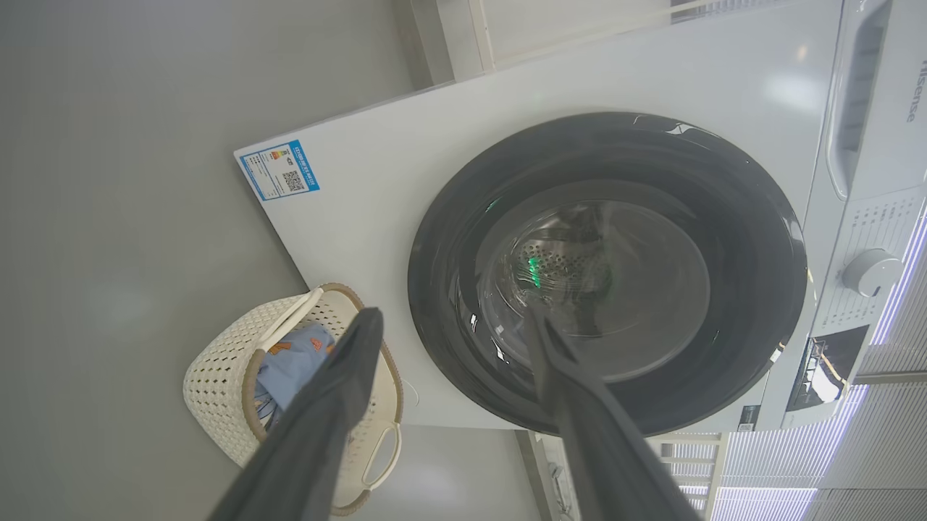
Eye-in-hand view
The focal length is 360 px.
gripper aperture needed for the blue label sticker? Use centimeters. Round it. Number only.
7
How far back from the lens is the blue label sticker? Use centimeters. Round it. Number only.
47
